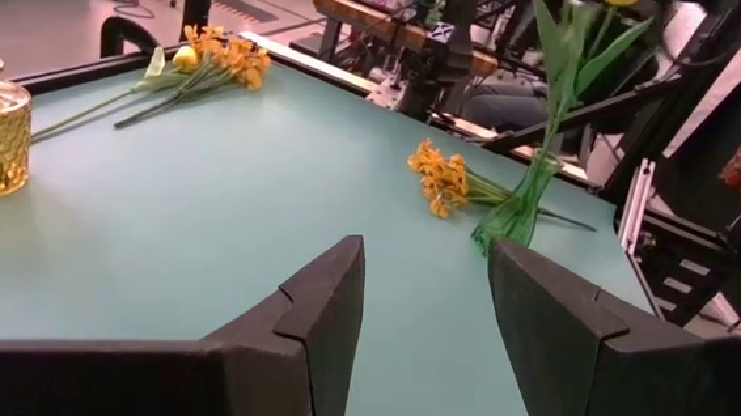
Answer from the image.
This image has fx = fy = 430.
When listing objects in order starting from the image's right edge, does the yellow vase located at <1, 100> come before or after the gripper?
after
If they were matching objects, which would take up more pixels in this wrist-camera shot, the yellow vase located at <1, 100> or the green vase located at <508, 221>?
the yellow vase
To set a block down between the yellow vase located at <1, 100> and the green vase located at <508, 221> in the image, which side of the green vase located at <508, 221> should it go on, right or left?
left
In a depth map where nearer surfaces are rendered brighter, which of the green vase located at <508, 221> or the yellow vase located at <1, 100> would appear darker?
the green vase
